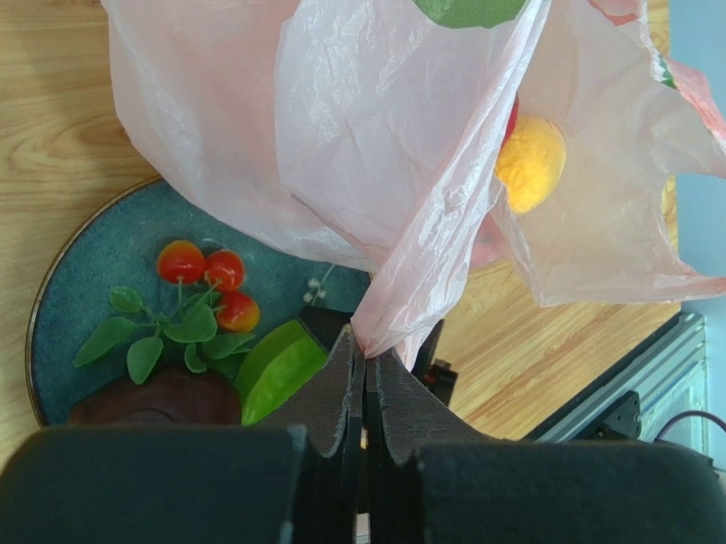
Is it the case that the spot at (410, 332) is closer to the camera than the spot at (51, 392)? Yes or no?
yes
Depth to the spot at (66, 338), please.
Around 255 mm.
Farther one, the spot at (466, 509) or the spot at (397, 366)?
The spot at (397, 366) sits farther back.
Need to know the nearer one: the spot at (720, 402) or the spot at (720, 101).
The spot at (720, 101) is closest.
